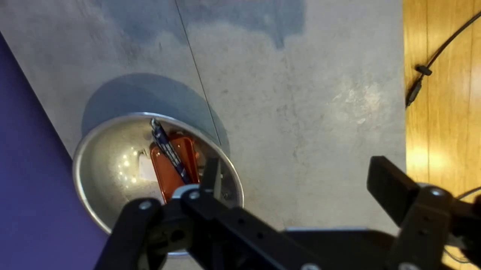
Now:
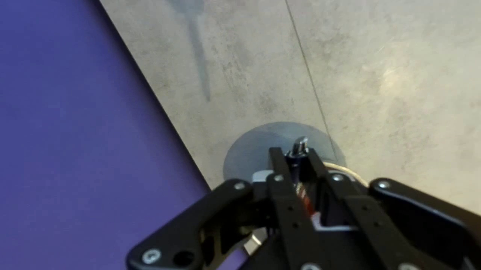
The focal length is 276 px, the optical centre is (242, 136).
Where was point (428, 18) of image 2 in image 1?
out of view
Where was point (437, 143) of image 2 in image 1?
[332, 126]
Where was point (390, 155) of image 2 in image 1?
[279, 136]
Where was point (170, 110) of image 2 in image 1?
[10, 37]
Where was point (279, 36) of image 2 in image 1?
out of view
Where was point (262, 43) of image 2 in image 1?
out of view
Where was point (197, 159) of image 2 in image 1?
[49, 111]
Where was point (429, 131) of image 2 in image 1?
[323, 109]
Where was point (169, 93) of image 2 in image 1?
[8, 13]
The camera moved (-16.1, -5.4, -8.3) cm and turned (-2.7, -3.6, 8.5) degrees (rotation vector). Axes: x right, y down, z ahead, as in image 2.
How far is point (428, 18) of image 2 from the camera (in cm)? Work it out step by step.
Match in image 1: out of view, so can't triangulate
Depth by eye ≈ 32.7 cm
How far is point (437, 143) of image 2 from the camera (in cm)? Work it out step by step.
Match in image 1: (332, 126)
Lens distortion: small
Corrected for the turn = (332, 126) rotated by (2.7, 3.6, -8.5) degrees = (348, 98)
Shift in x = 348 - 437 = -89 px
Pixels from centre = 348 - 242 = 106 px
Depth = (focal length · move right - pixels from centre · move ahead) / shift = (276 · (-16.1) - 106 · (-8.3)) / (-89) = (-4443.6 - (-879.8)) / (-89) = -3563.8 / (-89) = 40.0 cm
